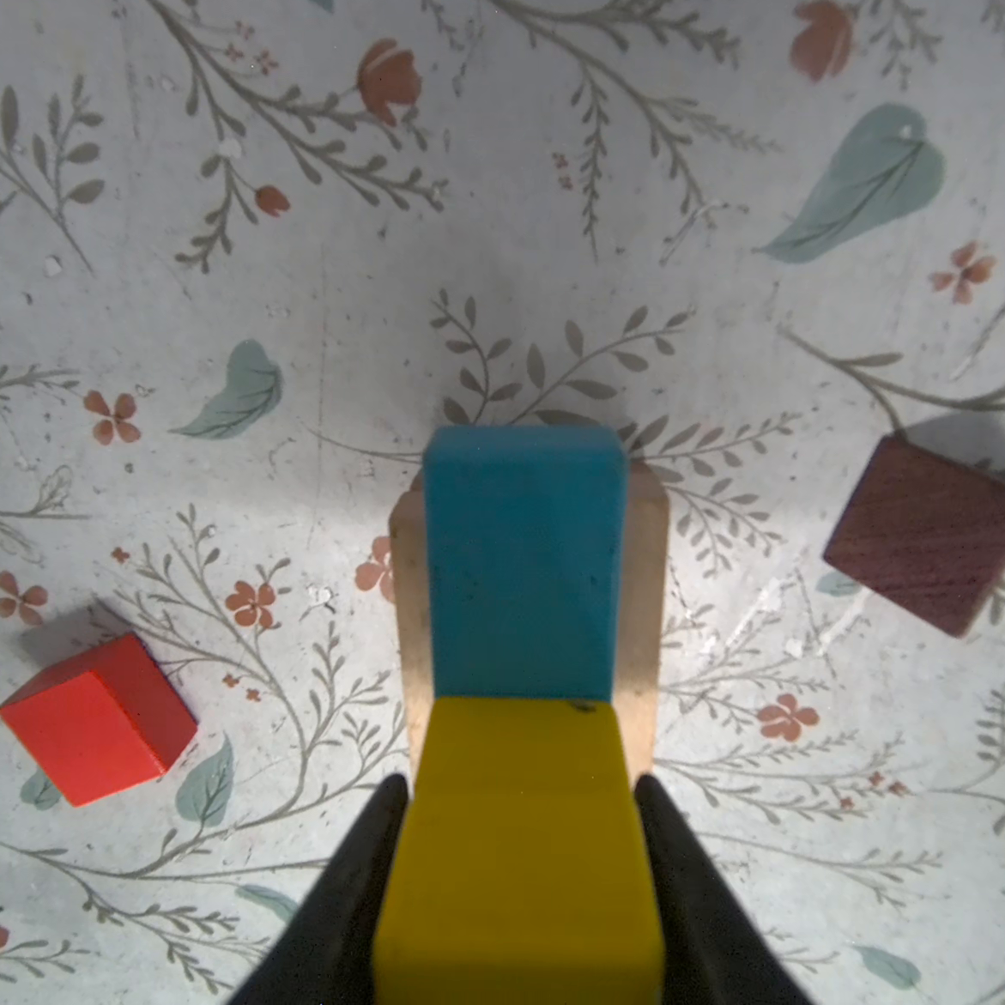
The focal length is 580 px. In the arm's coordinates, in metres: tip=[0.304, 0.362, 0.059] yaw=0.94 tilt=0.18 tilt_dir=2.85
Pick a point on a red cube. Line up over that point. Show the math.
Red cube: pixel (101, 720)
Going straight down, the gripper lands at: (527, 636)
Gap right in the picture: about -0.097 m
Gap up in the picture: about -0.014 m
Picture right, in the arm's axes = (cos(yaw), sin(yaw)) = (cos(0.94), sin(0.94)) = (0.590, 0.808)
Picture up, in the arm's axes = (-sin(yaw), cos(yaw)) = (-0.808, 0.590)
Move = gap right * picture right + gap up * picture up = -0.097 * (0.590, 0.808) + (-0.014) * (-0.808, 0.590) = (-0.046, -0.087) m
New position = tip + move = (0.304, 0.362) + (-0.046, -0.087) = (0.258, 0.275) m
Distance to move = sqrt((-0.046)^2 + (-0.087)^2) = 0.098 m
Lined up already (within 0.02 m)? 0.098 >= 0.02, so no
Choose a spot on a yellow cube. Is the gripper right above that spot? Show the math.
Yellow cube: pixel (519, 913)
Going straight down, the gripper lands at: (527, 636)
Gap right in the picture: about 0.003 m
Gap up in the picture: about 0.018 m (measured parallel to the ground, though from here the point appears below the landing spot)
Picture right, in the arm's axes = (cos(yaw), sin(yaw)) = (cos(0.94), sin(0.94)) = (0.590, 0.808)
Picture up, in the arm's axes = (-sin(yaw), cos(yaw)) = (-0.808, 0.590)
Move = gap right * picture right + gap up * picture up = 0.003 * (0.590, 0.808) + 0.018 * (-0.808, 0.590) = (-0.013, 0.013) m
New position = tip + move = (0.304, 0.362) + (-0.013, 0.013) = (0.291, 0.375) m
Distance to move = sqrt((-0.013)^2 + 0.013^2) = 0.018 m
Lined up (within 0.02 m)? 0.018 < 0.02, so yes
